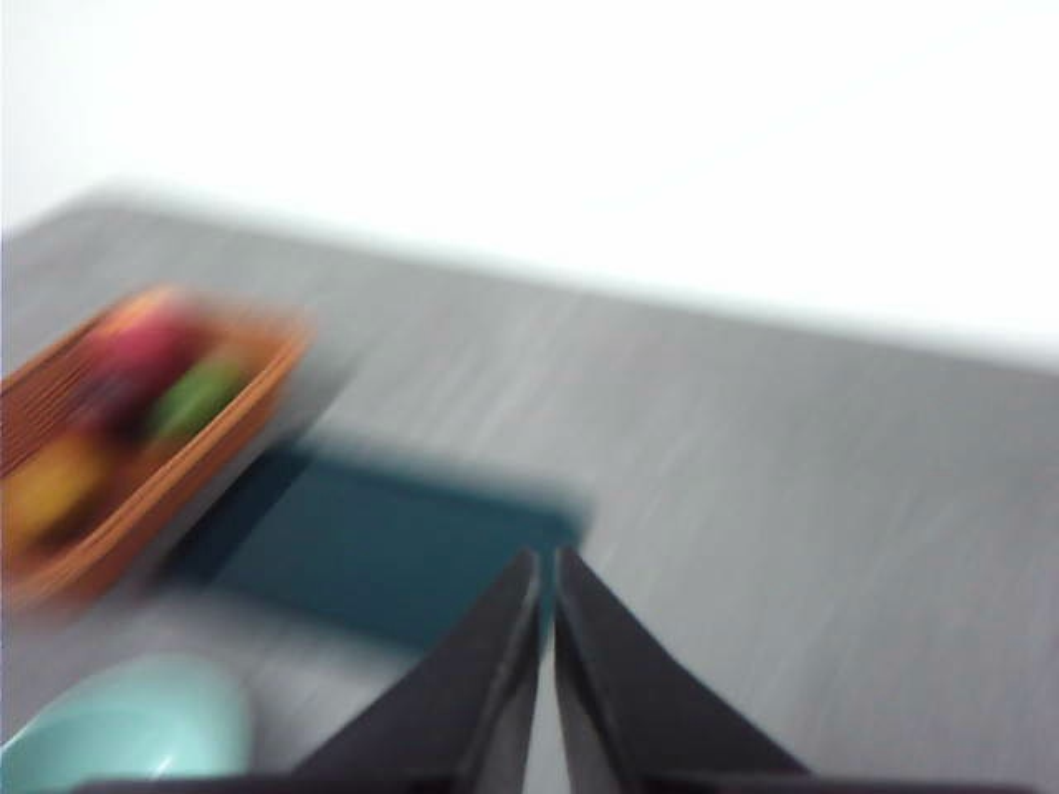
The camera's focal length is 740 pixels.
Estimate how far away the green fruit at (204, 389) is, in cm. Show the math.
Physical size ≈ 8.2 cm
Edge pixels: (156, 438), (233, 361)
Size in the image = √((233 - 156)² + (438 - 361)²) = 109 px
Depth = focal length × physical size / size in the image = 740 × 8.2 / 109 = 55.7 cm
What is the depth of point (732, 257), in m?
0.81
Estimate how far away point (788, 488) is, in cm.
60.0
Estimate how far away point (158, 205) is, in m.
0.96
